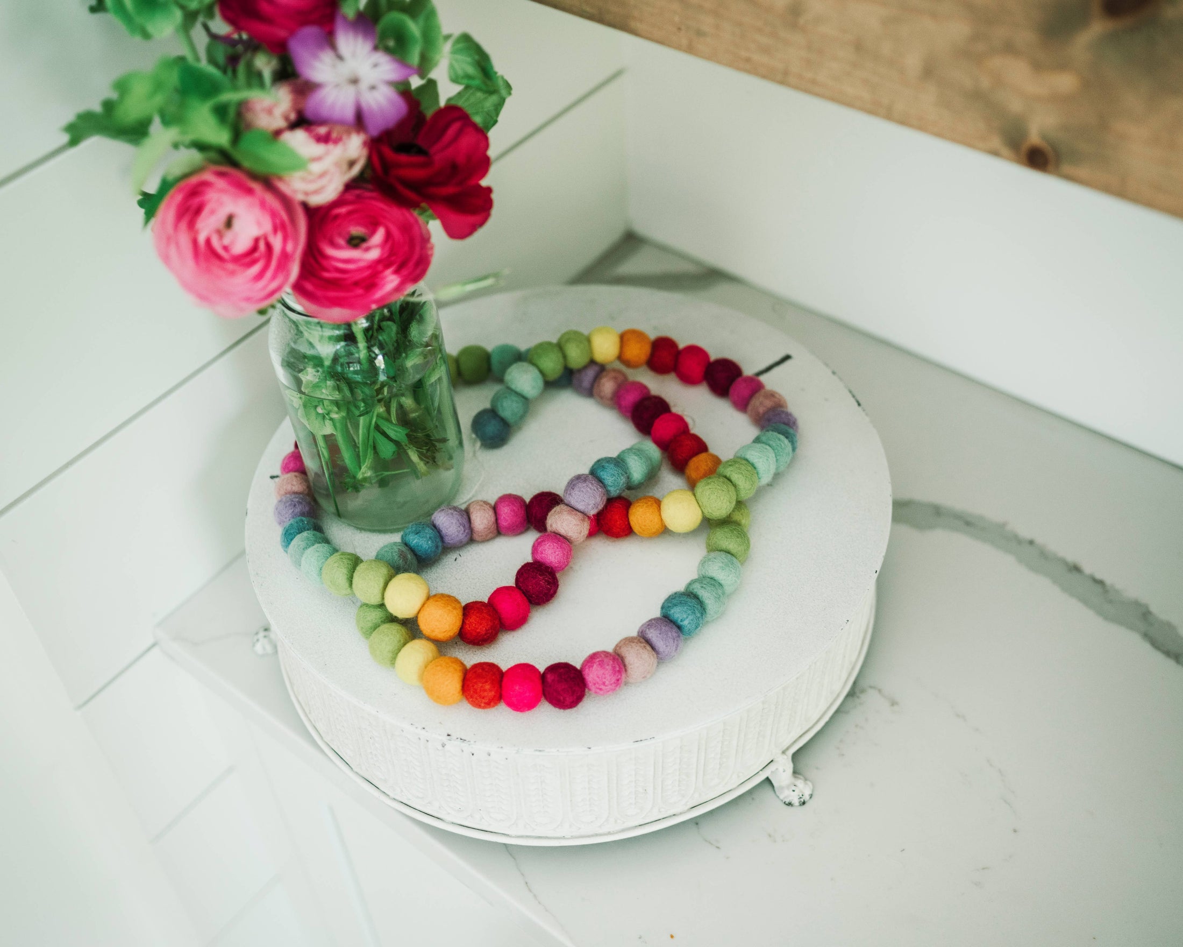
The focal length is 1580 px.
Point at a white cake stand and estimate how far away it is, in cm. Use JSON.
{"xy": [606, 604], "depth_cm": 74.0}
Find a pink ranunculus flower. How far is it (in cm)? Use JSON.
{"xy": [229, 239], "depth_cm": 56.9}
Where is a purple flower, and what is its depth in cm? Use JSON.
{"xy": [349, 75], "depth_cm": 57.6}
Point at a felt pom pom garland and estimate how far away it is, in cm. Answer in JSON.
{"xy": [558, 522], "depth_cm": 75.2}
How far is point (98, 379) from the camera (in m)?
0.75
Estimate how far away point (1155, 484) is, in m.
0.88
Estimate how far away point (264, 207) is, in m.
0.57
